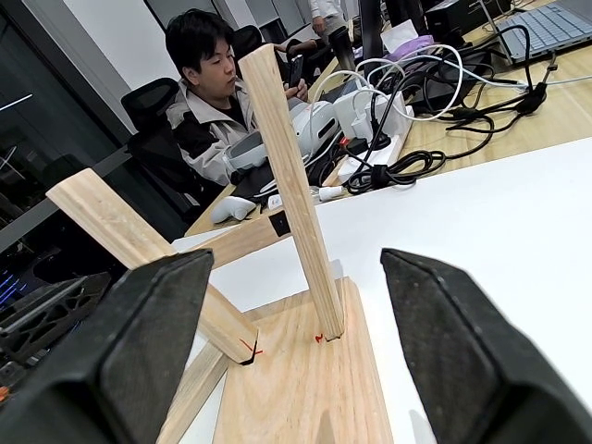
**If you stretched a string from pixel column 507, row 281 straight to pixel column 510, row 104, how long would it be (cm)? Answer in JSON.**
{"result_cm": 34.0}

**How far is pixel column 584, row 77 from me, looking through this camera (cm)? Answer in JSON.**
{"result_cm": 39.6}

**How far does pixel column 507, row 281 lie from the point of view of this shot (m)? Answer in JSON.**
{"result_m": 0.233}

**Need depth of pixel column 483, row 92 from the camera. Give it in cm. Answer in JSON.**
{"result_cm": 49.9}

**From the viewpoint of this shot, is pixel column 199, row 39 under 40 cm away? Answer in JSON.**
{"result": false}

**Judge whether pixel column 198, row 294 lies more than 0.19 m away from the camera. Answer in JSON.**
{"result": false}

